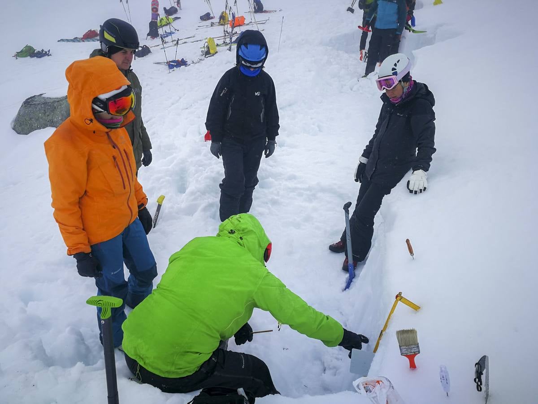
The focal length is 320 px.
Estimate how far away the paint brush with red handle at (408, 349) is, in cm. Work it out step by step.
Opposite edges: (406, 329), (413, 369)
Physical size ≈ 22.3 cm
Size in the image = sqrt((413 - 406)^2 + (369 - 329)^2) = 41 px
Depth = focal length * physical size / size in the image = 320 * 22.3 / 41 = 174.0 cm
